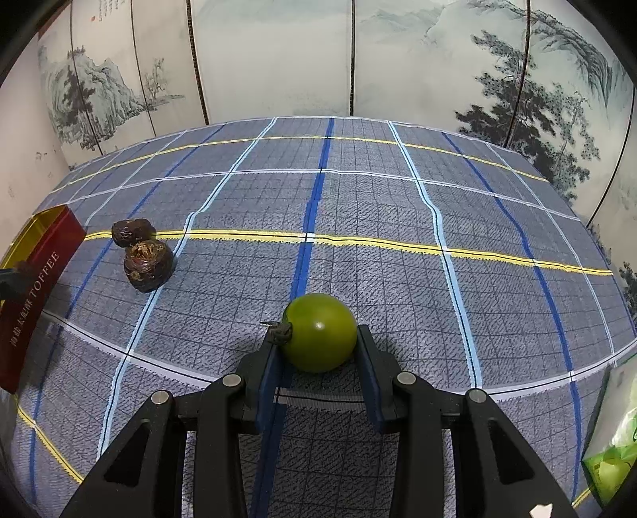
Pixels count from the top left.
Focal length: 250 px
Please work out how wide the green tomato @ (321,342) is. Use inches. Number only. 1.1
Along the viewing direction, how far away is the green tomato @ (321,342) (inches)? Number only. 3.8
